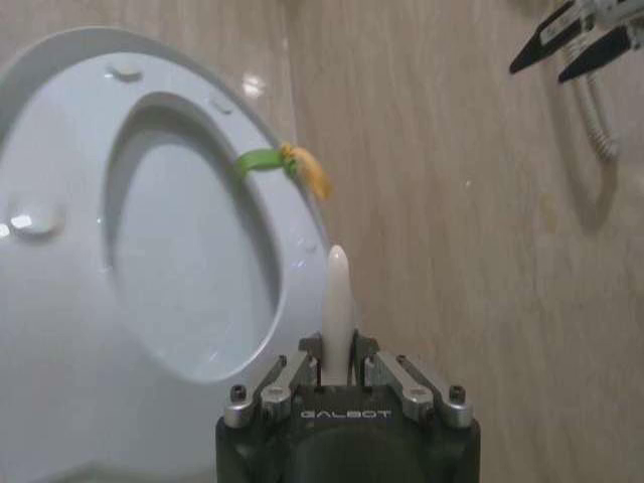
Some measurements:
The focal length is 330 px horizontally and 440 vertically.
How far is pixel <447, 194> from where the picture was taken?

about 26.5 inches

Out of pixel <97, 460> and pixel <284, 340>, which is closer in?

pixel <97, 460>

In terms of distance from the camera, by what margin does pixel <81, 49> exceed pixel <60, 247>?

about 6.2 inches

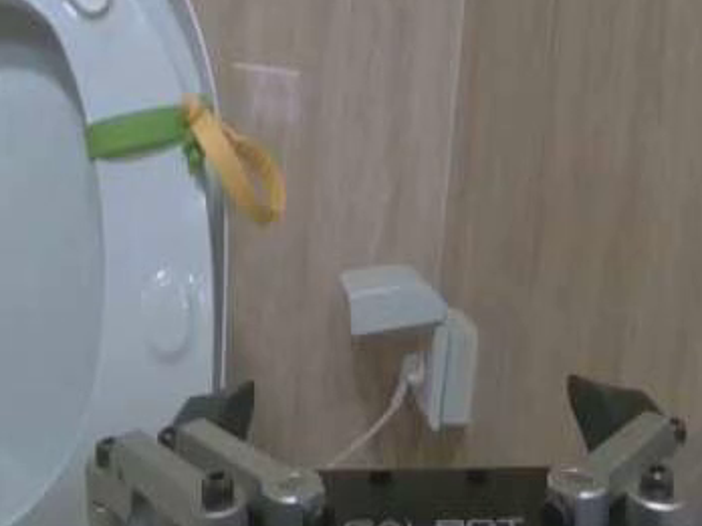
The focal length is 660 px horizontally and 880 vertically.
How far is pixel <561, 351> from where the picture was taken?

about 22.8 inches

In terms of distance from the camera, by what margin does pixel <466, 29> exceed pixel <164, 144>?

about 13.8 inches

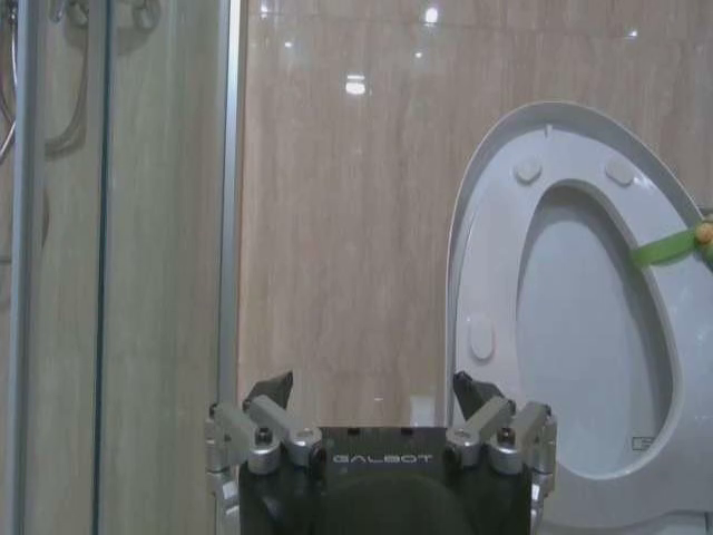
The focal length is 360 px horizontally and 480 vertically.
How far is pixel <464, 168> from where the picture was taken?

about 32.1 inches

In terms of distance from the camera, by what margin does pixel <674, 507> exceed pixel <11, 307>?

about 5.0 inches

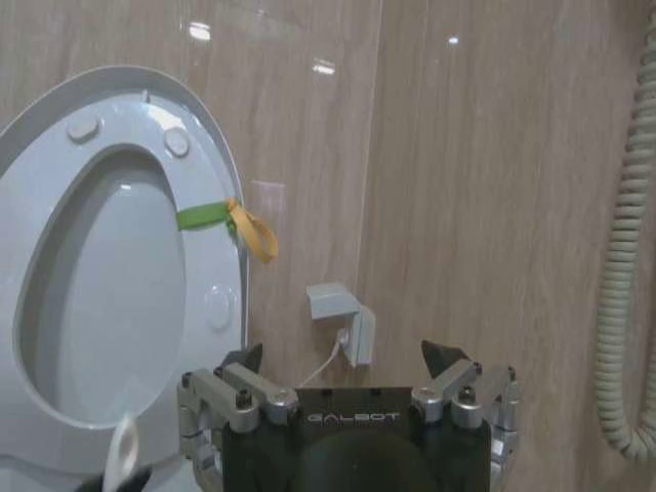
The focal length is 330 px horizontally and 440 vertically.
How far is pixel <21, 442> from where the picture was taken?

about 15.8 inches

